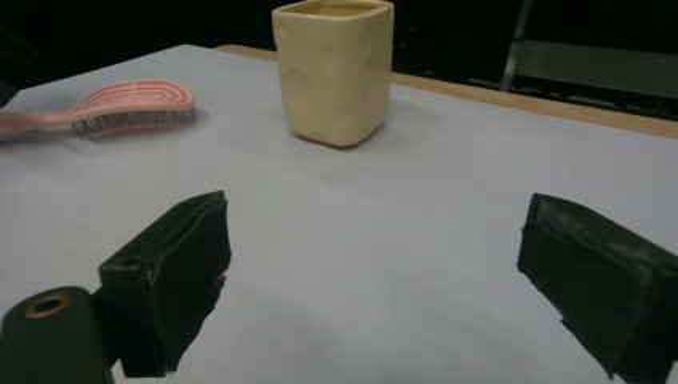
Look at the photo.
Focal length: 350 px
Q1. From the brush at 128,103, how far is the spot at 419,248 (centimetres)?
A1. The straight-line distance between the brush at 128,103 and the spot at 419,248 is 30.6 cm.

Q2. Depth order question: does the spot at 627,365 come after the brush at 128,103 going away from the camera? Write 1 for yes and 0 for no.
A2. 0

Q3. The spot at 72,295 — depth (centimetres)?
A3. The spot at 72,295 sits 6.2 cm from the camera.

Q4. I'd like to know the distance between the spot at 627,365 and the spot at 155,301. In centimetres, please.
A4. The Euclidean distance from the spot at 627,365 to the spot at 155,301 measures 8.6 cm.

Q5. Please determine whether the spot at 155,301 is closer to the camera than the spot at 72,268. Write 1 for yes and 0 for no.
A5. 1

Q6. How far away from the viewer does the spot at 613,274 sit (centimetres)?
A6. The distance between the camera and the spot at 613,274 comes out to 6.4 cm.

